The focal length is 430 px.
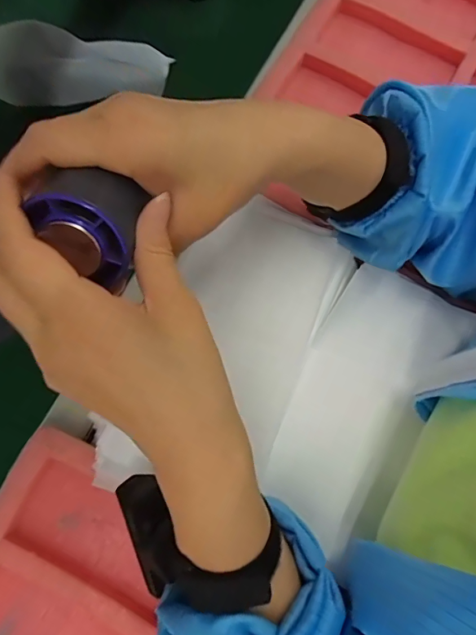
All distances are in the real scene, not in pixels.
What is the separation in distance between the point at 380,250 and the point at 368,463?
6.31 inches

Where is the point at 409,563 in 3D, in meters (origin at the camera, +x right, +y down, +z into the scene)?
(0.089, 0.127, 0.229)

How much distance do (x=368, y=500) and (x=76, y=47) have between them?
0.475 m

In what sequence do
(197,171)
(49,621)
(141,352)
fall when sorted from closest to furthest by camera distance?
(141,352), (197,171), (49,621)

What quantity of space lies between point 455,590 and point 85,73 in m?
0.483

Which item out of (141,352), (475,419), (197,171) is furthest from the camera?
(475,419)

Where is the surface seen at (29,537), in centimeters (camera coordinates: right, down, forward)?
(-16.1, 16.8, 32.8)

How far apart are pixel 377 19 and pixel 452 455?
431mm

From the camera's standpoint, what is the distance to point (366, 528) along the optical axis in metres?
0.312

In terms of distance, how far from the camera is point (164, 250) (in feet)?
0.662

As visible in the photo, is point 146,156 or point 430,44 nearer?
point 146,156

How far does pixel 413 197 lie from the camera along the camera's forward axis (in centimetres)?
27.8

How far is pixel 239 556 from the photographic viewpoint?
0.721ft

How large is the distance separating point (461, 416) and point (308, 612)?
144mm

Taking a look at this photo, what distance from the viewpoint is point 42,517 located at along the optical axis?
1.097ft

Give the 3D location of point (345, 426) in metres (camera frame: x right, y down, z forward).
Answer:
(0.084, 0.085, 0.340)

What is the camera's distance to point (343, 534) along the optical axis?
0.309m

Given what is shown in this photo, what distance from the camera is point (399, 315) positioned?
1.203ft

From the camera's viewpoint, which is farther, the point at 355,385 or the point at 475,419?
the point at 355,385

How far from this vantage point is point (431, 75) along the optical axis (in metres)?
0.455

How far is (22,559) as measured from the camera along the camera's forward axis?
323 mm

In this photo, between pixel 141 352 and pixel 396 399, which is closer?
pixel 141 352

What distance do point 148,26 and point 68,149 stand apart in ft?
1.617
